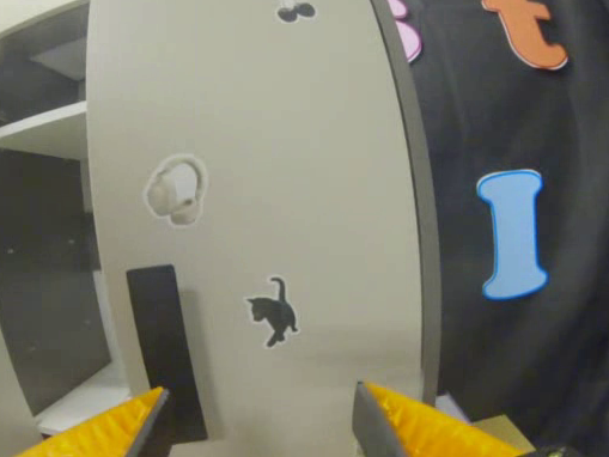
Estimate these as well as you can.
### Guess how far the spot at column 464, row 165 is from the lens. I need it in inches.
33.2 in

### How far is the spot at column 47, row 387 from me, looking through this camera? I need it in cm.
39.0 cm

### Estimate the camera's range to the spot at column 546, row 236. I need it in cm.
79.5 cm

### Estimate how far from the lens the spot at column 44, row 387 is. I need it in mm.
385 mm

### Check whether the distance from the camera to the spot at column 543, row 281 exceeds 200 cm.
No

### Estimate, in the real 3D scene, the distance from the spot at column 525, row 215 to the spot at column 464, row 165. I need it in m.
0.202 m

